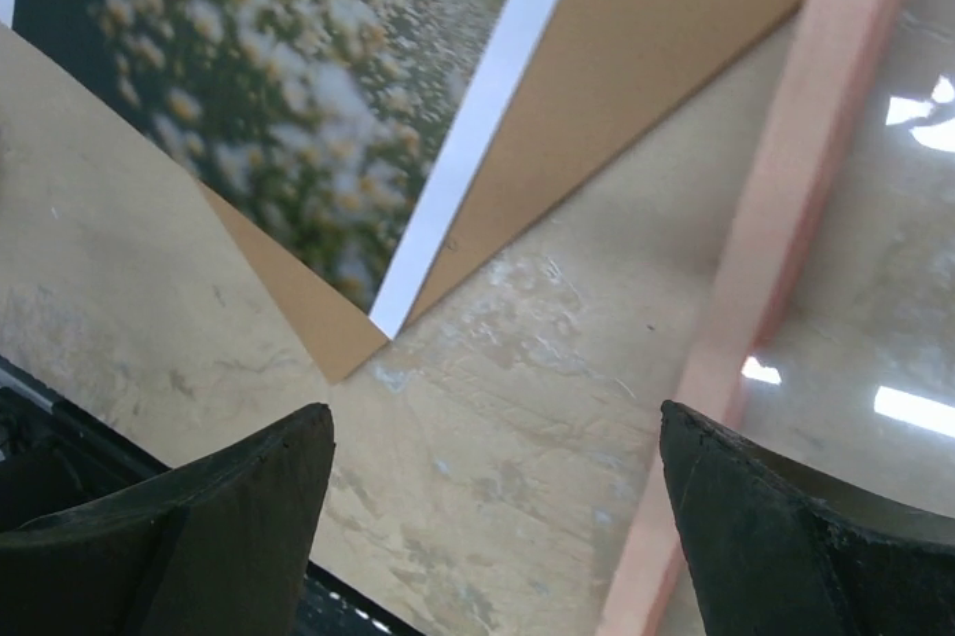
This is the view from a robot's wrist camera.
The left/right displacement of the brown backing board seen at (646, 35) relative to the tool tip is 0.046 meters right.
The approach depth from the fingertips to the brown backing board seen at (646, 35) is about 0.102 meters.
